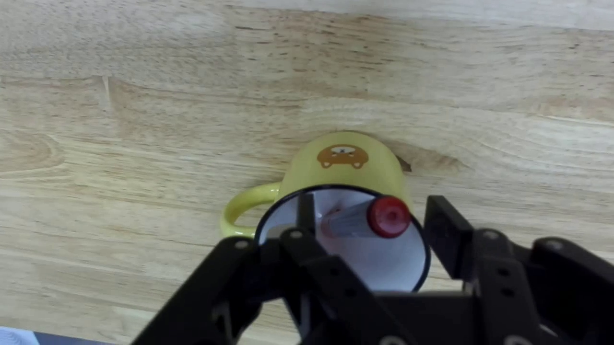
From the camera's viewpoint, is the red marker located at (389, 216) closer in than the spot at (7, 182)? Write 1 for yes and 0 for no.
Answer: 1
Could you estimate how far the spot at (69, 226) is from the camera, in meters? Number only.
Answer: 0.338
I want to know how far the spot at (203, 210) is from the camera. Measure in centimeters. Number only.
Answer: 30.7
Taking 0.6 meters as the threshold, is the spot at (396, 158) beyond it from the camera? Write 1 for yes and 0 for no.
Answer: 0
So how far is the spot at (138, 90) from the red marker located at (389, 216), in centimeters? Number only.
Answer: 20.7
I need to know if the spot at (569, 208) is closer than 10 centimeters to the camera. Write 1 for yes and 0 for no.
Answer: 0
